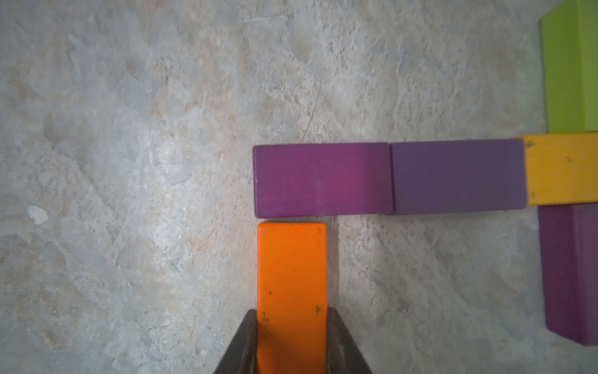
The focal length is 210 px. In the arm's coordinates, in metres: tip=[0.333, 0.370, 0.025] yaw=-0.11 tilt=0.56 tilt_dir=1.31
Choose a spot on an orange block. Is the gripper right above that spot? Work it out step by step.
Orange block: at (291, 275)
Going straight down, the gripper lands at: (290, 318)
Error right in the image ≈ -0.001 m
Error up in the image ≈ 0.021 m
Image right, in the arm's axes = (cos(yaw), sin(yaw)) = (cos(-0.11), sin(-0.11)) = (0.994, -0.110)
Image up, in the arm's axes = (-sin(yaw), cos(yaw)) = (0.110, 0.994)
Move = error right × image right + error up × image up = -0.001 × (0.994, -0.110) + 0.021 × (0.110, 0.994) = (0.001, 0.021) m
New position = tip + move = (0.333, 0.370) + (0.001, 0.021) = (0.334, 0.391) m
Length of the move = √(0.001² + 0.021²) = 0.021 m
Lined up (within 0.02 m)? 0.021 ≥ 0.02, so no
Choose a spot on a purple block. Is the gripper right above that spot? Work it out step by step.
Purple block: at (322, 179)
Going straight down, the gripper lands at: (290, 318)
Error right in the image ≈ 0.012 m
Error up in the image ≈ 0.058 m
Image right, in the arm's axes = (cos(yaw), sin(yaw)) = (cos(-0.11), sin(-0.11)) = (0.994, -0.110)
Image up, in the arm's axes = (-sin(yaw), cos(yaw)) = (0.110, 0.994)
Move = error right × image right + error up × image up = 0.012 × (0.994, -0.110) + 0.058 × (0.110, 0.994) = (0.018, 0.056) m
New position = tip + move = (0.333, 0.370) + (0.018, 0.056) = (0.351, 0.426) m
Length of the move = √(0.018² + 0.056²) = 0.059 m
Lined up (within 0.02 m)? 0.059 ≥ 0.02, so no
